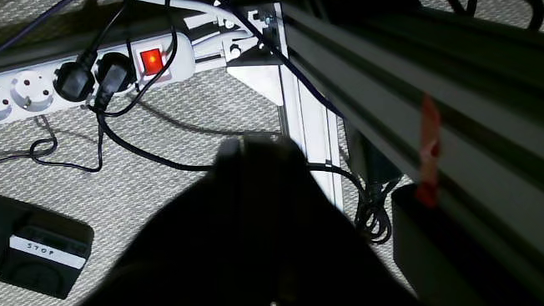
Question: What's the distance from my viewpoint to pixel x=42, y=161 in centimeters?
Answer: approx. 56.3 cm

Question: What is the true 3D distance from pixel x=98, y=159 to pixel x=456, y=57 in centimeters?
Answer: approx. 48.9 cm

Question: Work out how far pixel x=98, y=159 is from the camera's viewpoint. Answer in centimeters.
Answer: approx. 57.6 cm

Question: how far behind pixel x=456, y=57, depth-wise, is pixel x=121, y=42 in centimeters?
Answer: approx. 25.6 cm

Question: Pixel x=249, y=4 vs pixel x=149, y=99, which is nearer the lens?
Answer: pixel x=249, y=4

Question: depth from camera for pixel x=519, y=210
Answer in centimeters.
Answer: approx. 14.7 cm

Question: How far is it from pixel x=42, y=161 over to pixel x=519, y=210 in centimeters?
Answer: approx. 55.7 cm

